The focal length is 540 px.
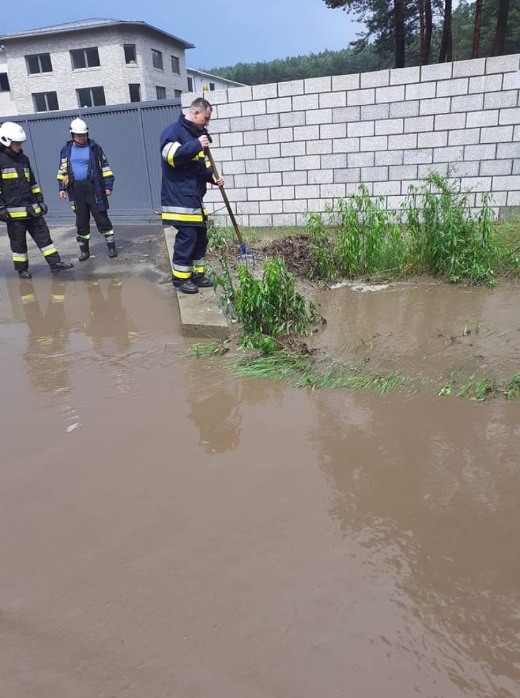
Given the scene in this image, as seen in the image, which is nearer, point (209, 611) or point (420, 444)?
point (209, 611)

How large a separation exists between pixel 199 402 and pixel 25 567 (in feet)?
4.99

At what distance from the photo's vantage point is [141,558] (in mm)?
2178

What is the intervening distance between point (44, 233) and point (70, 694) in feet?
20.6

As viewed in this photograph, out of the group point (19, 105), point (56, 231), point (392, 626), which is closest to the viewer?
point (392, 626)

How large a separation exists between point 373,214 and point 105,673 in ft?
16.4

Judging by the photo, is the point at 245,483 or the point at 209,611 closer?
the point at 209,611

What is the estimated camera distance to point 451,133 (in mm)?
7402

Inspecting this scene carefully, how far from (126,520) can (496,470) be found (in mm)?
1771

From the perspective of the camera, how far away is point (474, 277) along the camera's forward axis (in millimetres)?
5465

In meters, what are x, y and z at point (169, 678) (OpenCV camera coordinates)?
(-0.28, 1.04, 1.69)

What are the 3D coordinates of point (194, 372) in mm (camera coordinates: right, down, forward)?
(-481, 170, 3930)

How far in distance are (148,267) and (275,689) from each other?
621cm

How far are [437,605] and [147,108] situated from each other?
10.1m

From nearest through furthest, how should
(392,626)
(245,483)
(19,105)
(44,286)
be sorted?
(392,626) → (245,483) → (44,286) → (19,105)

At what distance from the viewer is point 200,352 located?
4230mm

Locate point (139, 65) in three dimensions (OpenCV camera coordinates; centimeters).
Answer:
(-733, -1727, 3259)

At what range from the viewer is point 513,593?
1930 mm

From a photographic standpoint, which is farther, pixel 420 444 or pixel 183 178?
pixel 183 178

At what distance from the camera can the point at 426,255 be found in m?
5.70

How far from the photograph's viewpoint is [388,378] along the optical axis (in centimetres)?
357

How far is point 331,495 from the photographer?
249 centimetres

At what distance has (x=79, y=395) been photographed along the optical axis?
369cm
